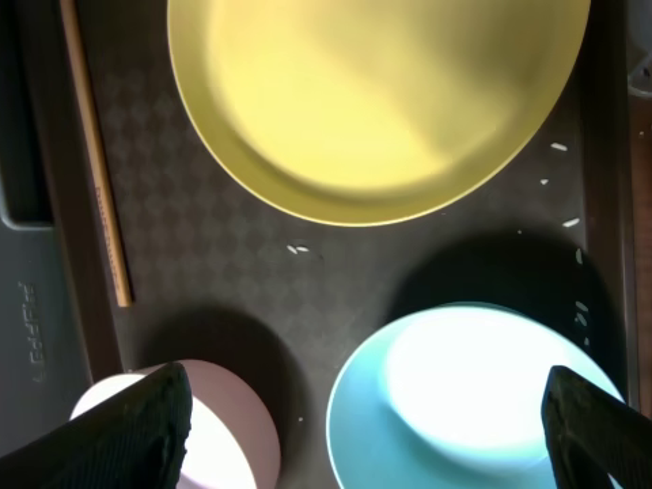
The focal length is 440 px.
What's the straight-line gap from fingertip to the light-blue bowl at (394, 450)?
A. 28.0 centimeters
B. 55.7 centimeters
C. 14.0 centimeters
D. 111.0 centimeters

C.

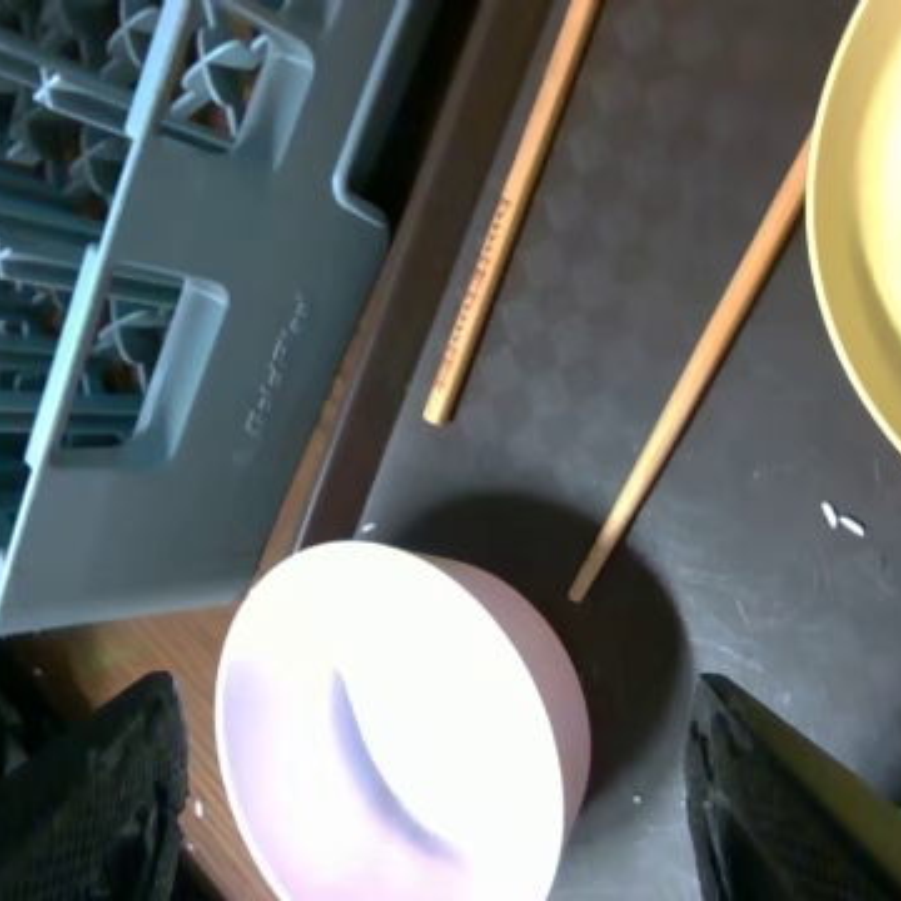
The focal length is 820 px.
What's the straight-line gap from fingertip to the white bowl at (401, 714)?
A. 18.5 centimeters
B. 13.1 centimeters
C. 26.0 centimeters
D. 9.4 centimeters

A.

